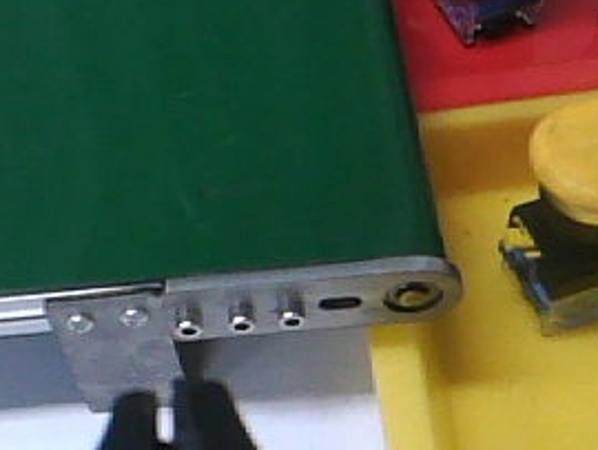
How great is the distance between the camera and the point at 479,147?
38.3 centimetres

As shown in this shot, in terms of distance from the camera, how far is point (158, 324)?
307mm

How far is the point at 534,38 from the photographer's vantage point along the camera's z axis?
0.432m

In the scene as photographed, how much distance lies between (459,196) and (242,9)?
0.103 m

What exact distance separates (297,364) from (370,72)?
9.8 cm

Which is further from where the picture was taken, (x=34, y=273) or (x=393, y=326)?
(x=393, y=326)

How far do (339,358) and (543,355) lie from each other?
63 millimetres

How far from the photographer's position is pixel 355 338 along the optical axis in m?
0.367

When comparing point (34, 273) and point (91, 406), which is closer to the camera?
point (34, 273)

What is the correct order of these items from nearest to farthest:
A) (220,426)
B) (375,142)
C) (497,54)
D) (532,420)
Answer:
(220,426) → (375,142) → (532,420) → (497,54)

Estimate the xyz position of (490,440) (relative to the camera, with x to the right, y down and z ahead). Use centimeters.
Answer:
(5.7, 6.4, 34.3)

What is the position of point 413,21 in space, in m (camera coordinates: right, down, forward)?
(0.045, -0.081, 0.441)

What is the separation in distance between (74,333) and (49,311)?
0.013m

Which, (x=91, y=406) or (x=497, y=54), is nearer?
(x=91, y=406)

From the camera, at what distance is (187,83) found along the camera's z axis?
338 millimetres

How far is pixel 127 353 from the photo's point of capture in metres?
0.322

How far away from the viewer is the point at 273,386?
358 mm

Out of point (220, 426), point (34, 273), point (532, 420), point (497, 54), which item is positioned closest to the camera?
point (220, 426)

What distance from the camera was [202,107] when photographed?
0.333 meters

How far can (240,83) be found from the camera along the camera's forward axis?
33.8 cm

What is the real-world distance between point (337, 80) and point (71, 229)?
0.094 metres

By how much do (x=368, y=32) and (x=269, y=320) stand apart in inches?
3.98

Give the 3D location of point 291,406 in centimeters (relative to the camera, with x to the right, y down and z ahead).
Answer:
(-0.3, 5.8, 35.4)
